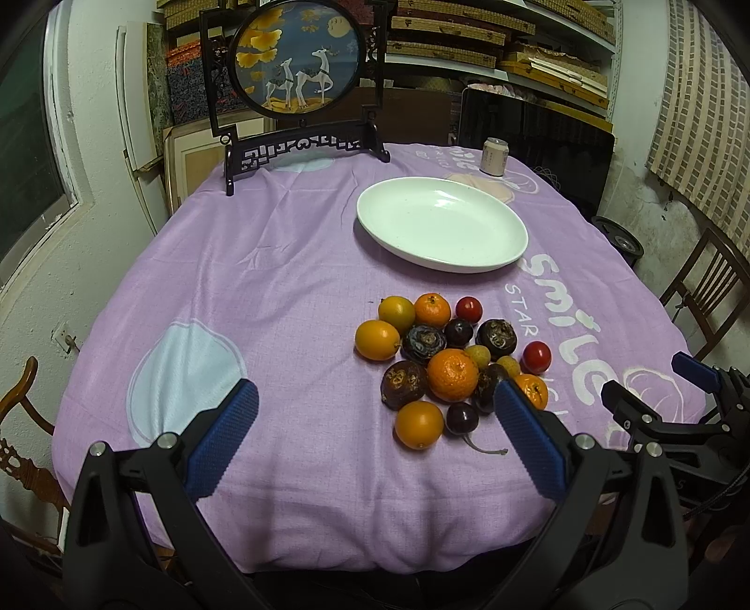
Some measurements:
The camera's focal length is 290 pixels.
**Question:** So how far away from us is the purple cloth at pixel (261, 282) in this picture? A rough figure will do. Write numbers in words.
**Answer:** Three hundred twenty-two millimetres.

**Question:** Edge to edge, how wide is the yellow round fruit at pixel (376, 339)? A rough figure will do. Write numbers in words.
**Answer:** Thirty-nine millimetres.

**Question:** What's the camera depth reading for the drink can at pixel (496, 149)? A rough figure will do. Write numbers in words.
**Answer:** Five hundred eighty-one millimetres.

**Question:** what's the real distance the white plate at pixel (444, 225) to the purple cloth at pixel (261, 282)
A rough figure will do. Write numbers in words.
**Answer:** Two hundred seventy-four millimetres.

